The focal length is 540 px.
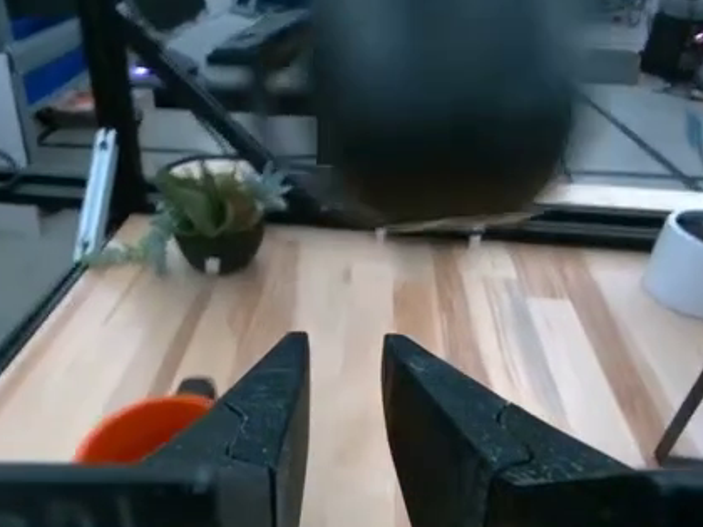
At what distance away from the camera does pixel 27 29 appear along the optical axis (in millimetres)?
2311

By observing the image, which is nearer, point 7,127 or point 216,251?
point 216,251

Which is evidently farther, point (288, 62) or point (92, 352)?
point (288, 62)

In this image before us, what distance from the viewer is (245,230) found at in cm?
52.4

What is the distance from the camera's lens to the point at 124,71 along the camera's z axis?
1.870ft

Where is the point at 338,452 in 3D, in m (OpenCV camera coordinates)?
(-0.010, 0.134, 0.385)

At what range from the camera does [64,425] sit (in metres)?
0.379

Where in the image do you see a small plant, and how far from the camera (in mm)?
[210, 211], 496 mm

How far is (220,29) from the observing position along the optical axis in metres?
1.298

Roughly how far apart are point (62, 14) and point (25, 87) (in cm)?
60.5

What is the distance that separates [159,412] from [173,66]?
42.8cm

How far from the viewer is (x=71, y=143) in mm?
3115

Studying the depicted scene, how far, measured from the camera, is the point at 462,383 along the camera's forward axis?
0.082 metres

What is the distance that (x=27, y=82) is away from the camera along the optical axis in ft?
7.157

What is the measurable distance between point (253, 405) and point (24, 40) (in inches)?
106.01

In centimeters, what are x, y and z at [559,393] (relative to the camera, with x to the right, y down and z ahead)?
(16.5, 10.5, 45.2)

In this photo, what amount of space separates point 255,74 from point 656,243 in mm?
703

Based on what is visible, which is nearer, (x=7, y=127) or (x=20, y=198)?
(x=20, y=198)
